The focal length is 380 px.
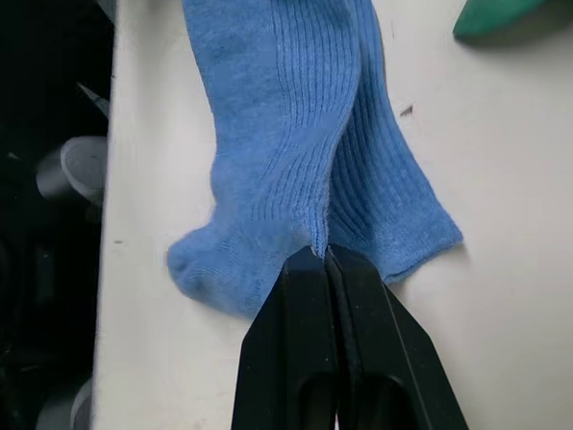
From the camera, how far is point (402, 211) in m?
0.147

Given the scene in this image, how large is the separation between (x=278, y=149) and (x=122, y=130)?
0.112m

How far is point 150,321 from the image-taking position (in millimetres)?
177

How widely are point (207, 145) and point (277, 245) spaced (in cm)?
10.6

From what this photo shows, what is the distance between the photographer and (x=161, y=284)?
0.181 m

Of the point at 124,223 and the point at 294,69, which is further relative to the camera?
the point at 124,223

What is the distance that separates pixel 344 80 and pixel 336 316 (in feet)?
0.393

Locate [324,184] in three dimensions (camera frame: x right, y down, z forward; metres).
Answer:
(0.011, -0.009, 0.111)

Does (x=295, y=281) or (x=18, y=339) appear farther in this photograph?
(x=18, y=339)

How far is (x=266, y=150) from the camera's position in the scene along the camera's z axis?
16.5 cm

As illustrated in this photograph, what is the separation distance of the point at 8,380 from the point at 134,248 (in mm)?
157

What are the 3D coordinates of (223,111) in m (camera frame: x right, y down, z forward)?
(-0.031, -0.051, 0.185)

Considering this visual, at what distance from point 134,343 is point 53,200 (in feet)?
0.800

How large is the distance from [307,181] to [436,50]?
0.358 ft

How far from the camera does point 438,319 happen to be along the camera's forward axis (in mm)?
139

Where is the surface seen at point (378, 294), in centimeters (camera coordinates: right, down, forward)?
(1.7, 1.5, 6.8)

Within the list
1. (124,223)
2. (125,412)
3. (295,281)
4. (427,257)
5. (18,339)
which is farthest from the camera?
(18,339)

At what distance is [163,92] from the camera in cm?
22.0

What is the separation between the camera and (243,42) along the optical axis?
181mm

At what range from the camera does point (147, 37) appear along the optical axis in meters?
0.239

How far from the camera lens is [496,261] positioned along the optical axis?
14.0cm

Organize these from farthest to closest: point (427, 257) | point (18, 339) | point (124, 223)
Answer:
point (18, 339)
point (124, 223)
point (427, 257)

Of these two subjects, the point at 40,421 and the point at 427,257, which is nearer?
the point at 427,257
